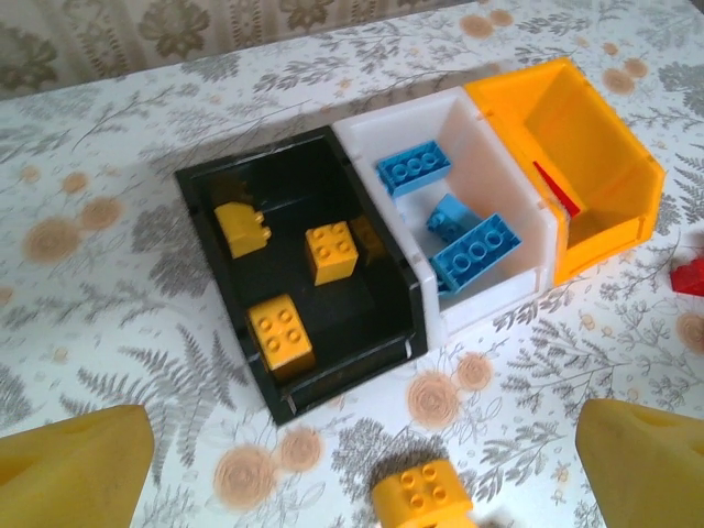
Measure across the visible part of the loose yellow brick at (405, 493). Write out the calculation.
Actual size ≈ 6.4 cm
Edges: (372, 493), (466, 493)
Size in pixels = 466 − 372 = 94 px
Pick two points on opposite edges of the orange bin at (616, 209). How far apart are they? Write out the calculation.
Actual size ≈ 17.9 cm
Edges: (535, 66), (620, 251)
Size in pixels = √((620 − 535)² + (251 − 66)²) = 204 px
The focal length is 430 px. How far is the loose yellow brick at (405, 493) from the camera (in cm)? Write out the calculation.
Depth = focal length × actual size / size in pixels = 430 × 6.4 / 94 = 29.3 cm
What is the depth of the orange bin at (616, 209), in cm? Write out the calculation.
Depth = focal length × actual size / size in pixels = 430 × 17.9 / 204 = 37.7 cm
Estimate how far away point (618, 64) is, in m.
0.52
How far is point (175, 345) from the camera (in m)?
0.32
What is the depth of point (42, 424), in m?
0.29
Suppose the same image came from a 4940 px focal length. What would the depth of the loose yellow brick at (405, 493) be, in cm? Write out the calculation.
Depth = focal length × actual size / size in pixels = 4940 × 6.4 / 94 = 336.3 cm
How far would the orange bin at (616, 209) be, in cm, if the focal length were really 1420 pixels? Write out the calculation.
Depth = focal length × actual size / size in pixels = 1420 × 17.9 / 204 = 124.6 cm
